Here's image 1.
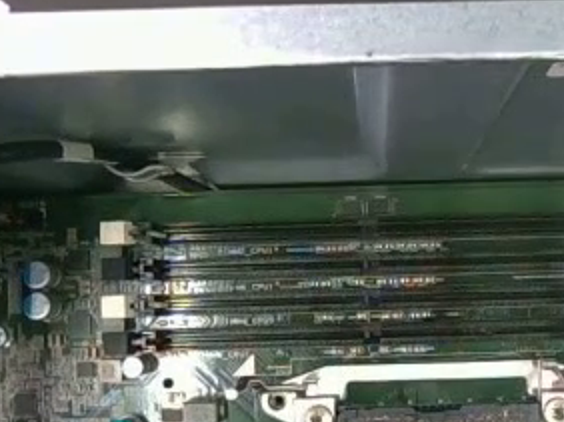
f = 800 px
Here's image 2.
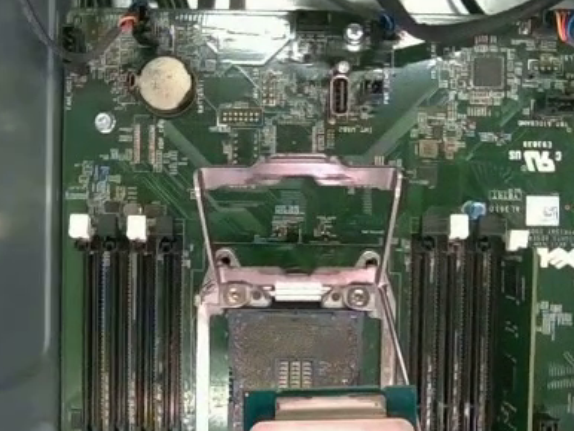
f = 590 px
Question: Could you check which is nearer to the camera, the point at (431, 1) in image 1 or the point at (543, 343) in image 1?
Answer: That's the point at (431, 1) in image 1.

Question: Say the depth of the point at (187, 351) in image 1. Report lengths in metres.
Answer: Maybe 0.238 metres.

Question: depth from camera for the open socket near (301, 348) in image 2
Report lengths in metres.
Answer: It's about 0.223 metres away.

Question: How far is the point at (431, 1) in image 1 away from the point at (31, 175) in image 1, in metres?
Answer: Looks like 0.162 metres.

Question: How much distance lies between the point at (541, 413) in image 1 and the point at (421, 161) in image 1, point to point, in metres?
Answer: Straight line: 0.082 metres.

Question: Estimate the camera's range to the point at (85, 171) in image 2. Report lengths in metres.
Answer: The point at (85, 171) in image 2 sits about 0.229 metres away.

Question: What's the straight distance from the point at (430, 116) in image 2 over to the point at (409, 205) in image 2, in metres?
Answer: Roughly 0.035 metres.

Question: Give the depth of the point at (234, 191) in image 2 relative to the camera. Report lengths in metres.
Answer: Its depth is about 0.228 metres.

